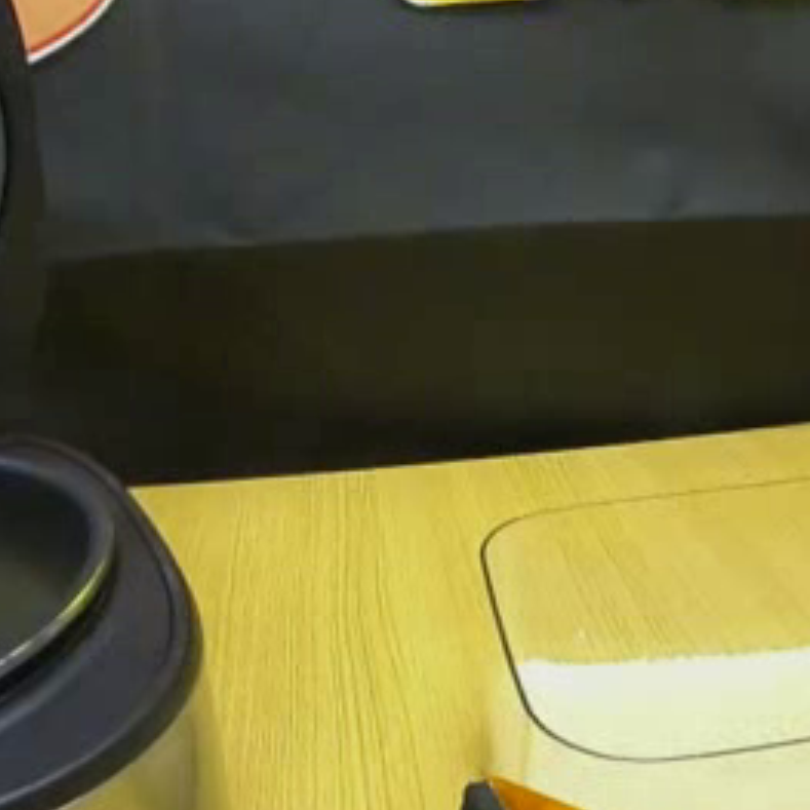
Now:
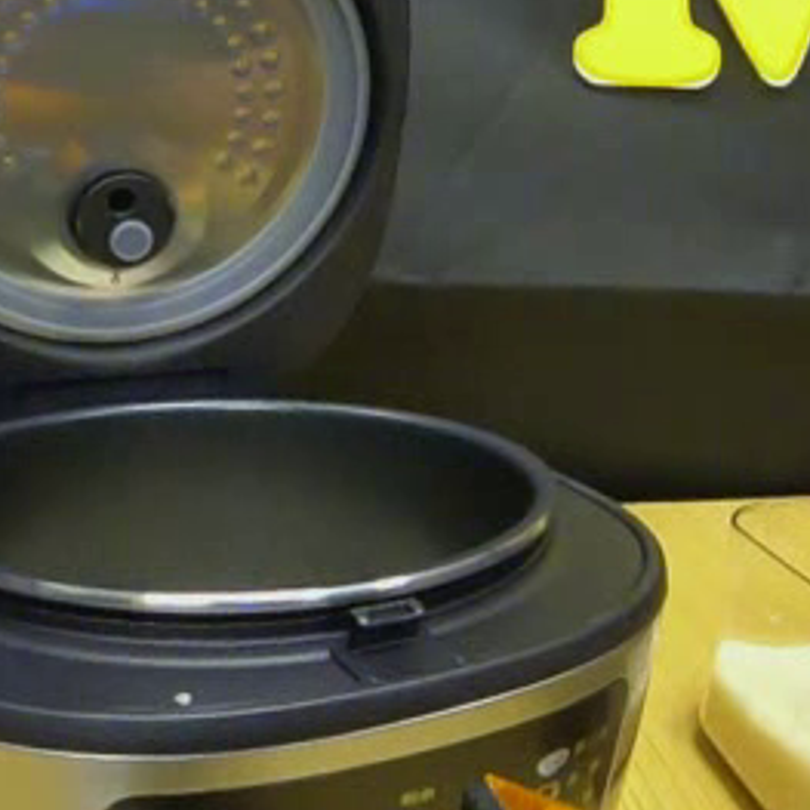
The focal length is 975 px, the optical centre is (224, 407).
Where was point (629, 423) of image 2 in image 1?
[507, 372]
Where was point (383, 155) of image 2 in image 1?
[30, 174]
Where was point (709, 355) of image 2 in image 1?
[581, 295]
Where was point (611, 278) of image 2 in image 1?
[454, 221]
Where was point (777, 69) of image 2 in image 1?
out of view
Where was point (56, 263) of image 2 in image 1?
out of view
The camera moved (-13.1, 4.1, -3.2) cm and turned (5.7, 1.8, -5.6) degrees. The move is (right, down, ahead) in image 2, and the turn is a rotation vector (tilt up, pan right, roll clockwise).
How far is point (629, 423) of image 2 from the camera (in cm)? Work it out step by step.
Same point in image 1: (507, 372)
Lens distortion: too large to triangulate
Depth by eye: about 65.7 cm
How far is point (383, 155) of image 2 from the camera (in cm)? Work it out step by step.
Same point in image 1: (30, 174)
Lens distortion: too large to triangulate
Depth by eye: about 36.0 cm
